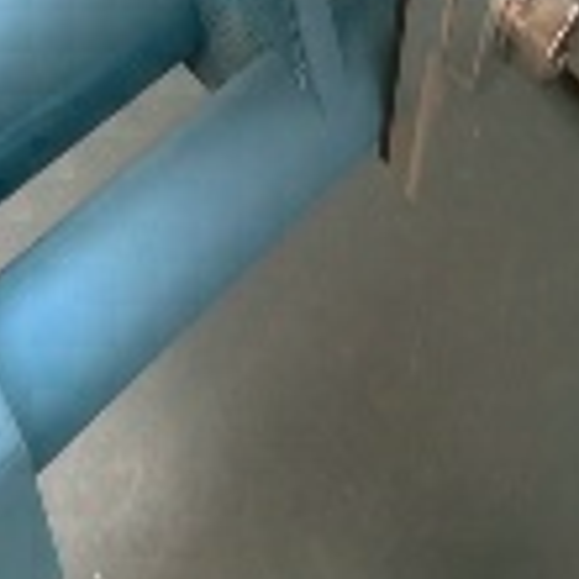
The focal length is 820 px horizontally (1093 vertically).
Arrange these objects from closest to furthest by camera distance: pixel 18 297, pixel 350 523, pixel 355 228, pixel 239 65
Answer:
pixel 18 297 < pixel 239 65 < pixel 350 523 < pixel 355 228

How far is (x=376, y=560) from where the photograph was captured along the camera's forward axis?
0.686 feet

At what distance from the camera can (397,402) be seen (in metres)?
0.225

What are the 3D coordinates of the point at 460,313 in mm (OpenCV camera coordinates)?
(48, 5, 235)

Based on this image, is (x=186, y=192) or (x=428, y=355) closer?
(x=186, y=192)

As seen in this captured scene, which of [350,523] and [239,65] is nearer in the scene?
[239,65]

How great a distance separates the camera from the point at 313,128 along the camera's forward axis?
121 millimetres

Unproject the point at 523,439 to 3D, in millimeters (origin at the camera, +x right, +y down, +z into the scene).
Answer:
(61, 29, 221)

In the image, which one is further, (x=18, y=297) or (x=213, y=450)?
(x=213, y=450)

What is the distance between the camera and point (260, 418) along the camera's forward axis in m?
0.223

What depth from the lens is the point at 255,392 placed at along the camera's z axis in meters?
0.226

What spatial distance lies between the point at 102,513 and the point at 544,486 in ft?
0.371

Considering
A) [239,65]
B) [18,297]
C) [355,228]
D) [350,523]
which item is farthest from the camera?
[355,228]

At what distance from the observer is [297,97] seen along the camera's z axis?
0.120 m

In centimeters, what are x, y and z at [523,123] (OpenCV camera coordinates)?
(7.4, -4.0, 26.0)

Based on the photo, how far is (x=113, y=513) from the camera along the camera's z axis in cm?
21.4

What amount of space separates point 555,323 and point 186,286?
0.497 feet

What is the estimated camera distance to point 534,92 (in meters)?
0.265

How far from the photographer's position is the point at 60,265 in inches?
4.05

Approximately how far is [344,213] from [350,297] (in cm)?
2.2

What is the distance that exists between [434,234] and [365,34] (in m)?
0.122

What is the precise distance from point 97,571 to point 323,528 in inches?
2.23
